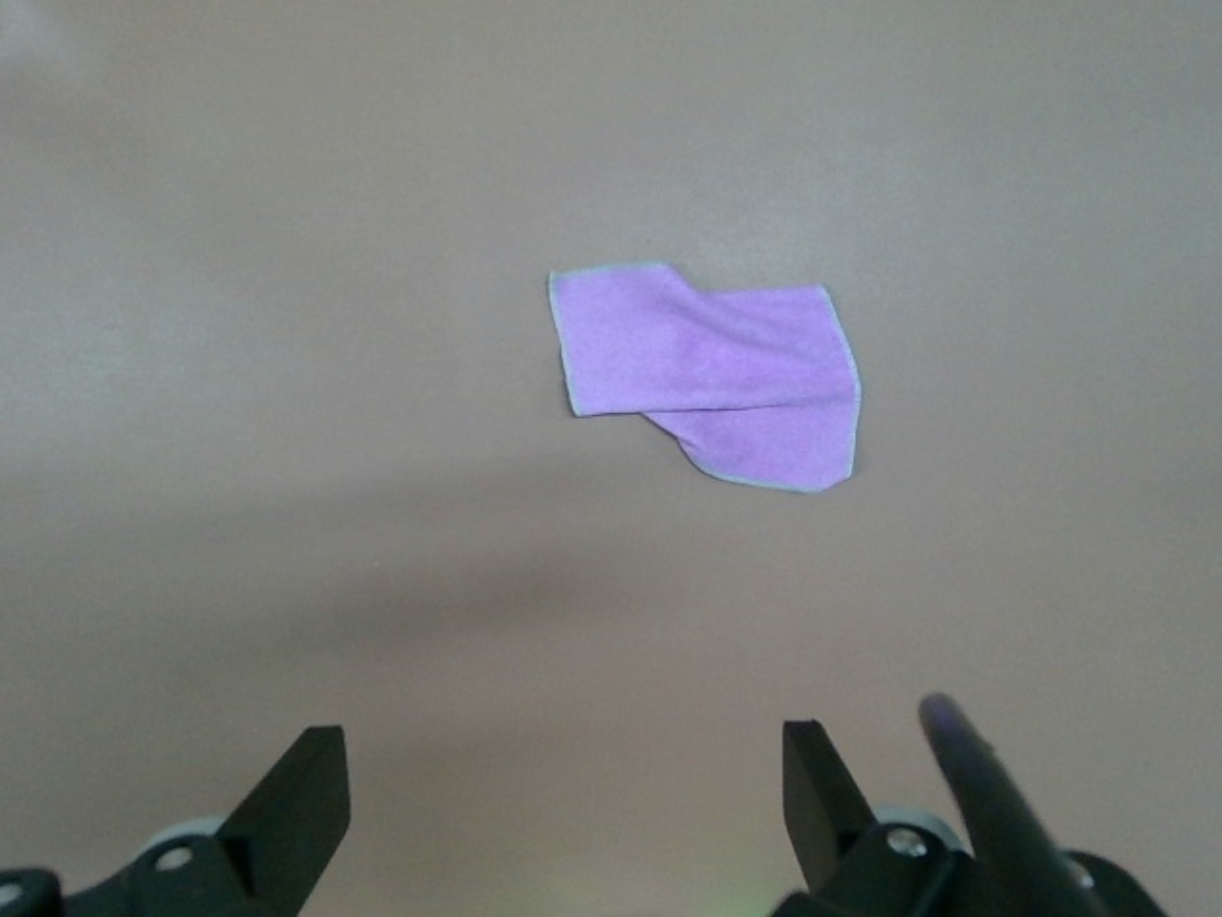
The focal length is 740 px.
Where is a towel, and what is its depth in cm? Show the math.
Location: (745, 373)
Endpoints: (562, 353), (859, 396)
Span in the image = √((859 - 562)² + (396 - 353)²) = 300 px
Actual span ≈ 24.8 cm
Distance from the camera = focal length × actual span / span in the image = 740 × 24.8 / 300 = 61.2 cm
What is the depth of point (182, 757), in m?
0.664
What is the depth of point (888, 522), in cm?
62.8
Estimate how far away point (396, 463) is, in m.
0.626
